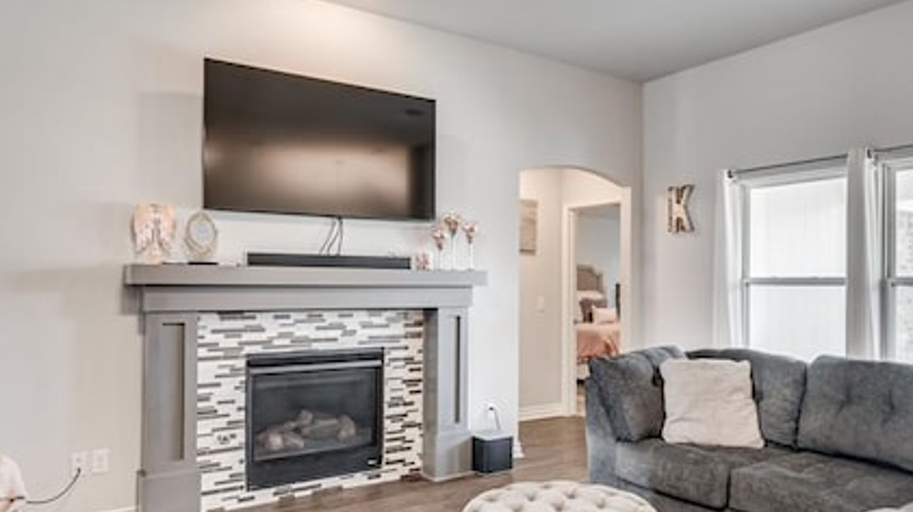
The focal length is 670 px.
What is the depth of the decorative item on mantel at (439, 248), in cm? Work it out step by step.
Opposite edges: (439, 221), (442, 269)
Real span: about 33.0 cm
Apparent span = sqrt((442 - 439)^2 + (269 - 221)^2) = 48 px
Distance from the camera = focal length * real span / apparent span = 670 * 33.0 / 48 = 460.6 cm
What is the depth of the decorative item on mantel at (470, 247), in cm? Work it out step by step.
Opposite edges: (469, 220), (469, 269)
Real span: about 34.4 cm
Apparent span = 269 - 220 = 49 px
Distance from the camera = focal length * real span / apparent span = 670 * 34.4 / 49 = 470.4 cm
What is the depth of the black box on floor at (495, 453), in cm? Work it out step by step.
Opposite edges: (471, 452), (513, 452)
Real span: about 29.0 cm
Apparent span = 513 - 471 = 42 px
Distance from the camera = focal length * real span / apparent span = 670 * 29.0 / 42 = 462.6 cm
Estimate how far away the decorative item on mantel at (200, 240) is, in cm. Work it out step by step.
Opposite edges: (201, 210), (200, 263)
Real span: about 29.2 cm
Apparent span = sqrt((201 - 200)^2 + (263 - 210)^2) = 53 px
Distance from the camera = focal length * real span / apparent span = 670 * 29.2 / 53 = 369.1 cm
